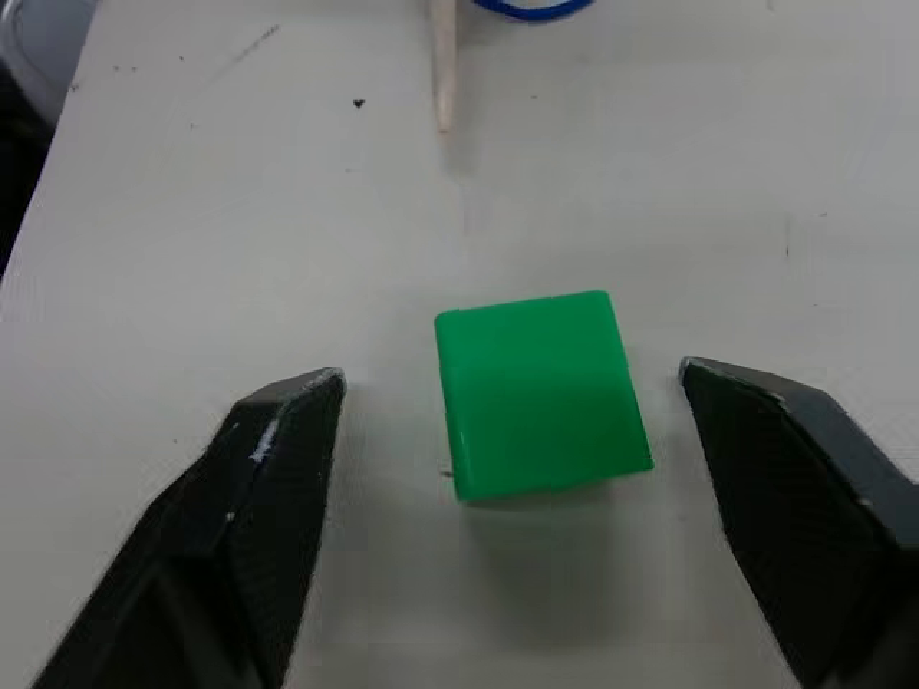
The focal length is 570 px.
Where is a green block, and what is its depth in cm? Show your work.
Position in the image: (543, 416)
Endpoints: (528, 300), (555, 490)
Size in pixels = √((555 - 528)² + (490 - 300)²) = 192 px
True size ≈ 3.1 cm
Distance = focal length × true size / size in pixels = 570 × 3.1 / 192 = 9.2 cm
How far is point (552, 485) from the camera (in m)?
0.084
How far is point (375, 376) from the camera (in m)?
0.111
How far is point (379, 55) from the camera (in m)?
0.143
